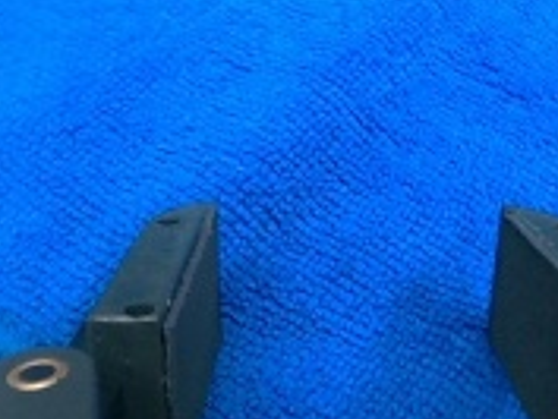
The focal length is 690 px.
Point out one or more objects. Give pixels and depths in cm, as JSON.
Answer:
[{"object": "blue towel", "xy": [414, 33], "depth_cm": 18.4}]

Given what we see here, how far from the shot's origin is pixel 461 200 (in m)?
0.154

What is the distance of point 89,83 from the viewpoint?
0.168 meters

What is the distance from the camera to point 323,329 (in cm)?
12.3

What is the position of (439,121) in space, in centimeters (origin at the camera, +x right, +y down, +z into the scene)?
(4.0, -2.2, 16.9)

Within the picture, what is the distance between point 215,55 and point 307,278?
7.2 centimetres

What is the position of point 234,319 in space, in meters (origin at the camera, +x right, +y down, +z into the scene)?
(-0.008, 0.020, 0.124)

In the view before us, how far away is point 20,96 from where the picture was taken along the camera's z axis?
165 mm

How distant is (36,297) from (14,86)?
0.219 ft

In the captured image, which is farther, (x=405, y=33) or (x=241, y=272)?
(x=405, y=33)

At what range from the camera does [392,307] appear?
0.420ft

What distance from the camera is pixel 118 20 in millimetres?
181

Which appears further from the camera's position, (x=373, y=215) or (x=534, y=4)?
(x=534, y=4)

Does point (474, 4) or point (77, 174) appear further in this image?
point (474, 4)

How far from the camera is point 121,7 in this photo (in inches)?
7.23

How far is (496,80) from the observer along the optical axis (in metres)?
0.178

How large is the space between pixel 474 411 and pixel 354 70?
95 mm
